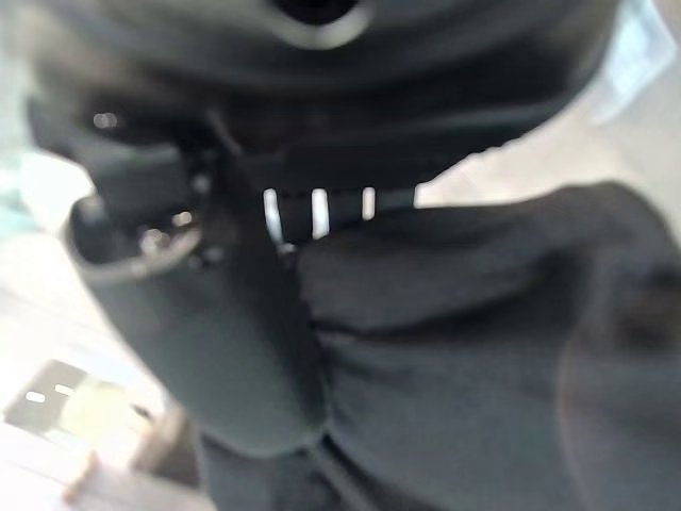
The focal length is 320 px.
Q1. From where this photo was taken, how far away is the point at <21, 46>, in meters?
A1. About 0.042 m

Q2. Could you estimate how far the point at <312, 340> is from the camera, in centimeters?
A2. About 8.3 cm

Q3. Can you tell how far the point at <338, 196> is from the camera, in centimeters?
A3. About 10.4 cm

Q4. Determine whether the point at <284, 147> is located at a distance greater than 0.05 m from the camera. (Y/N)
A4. Y

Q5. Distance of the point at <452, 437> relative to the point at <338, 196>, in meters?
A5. About 0.076 m

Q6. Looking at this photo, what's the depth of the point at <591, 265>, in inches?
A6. About 3.3 in

